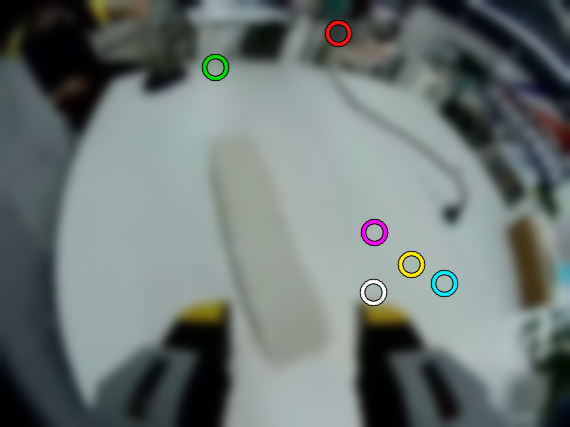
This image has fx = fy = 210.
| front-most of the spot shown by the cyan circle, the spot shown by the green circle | The spot shown by the cyan circle. |
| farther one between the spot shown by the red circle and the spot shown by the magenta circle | The spot shown by the red circle. |
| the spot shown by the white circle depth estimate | 20.9cm. |
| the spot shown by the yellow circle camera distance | 24.0cm. |
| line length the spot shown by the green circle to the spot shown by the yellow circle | 54.2cm. |
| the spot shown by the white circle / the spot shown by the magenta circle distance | 7.8cm. |
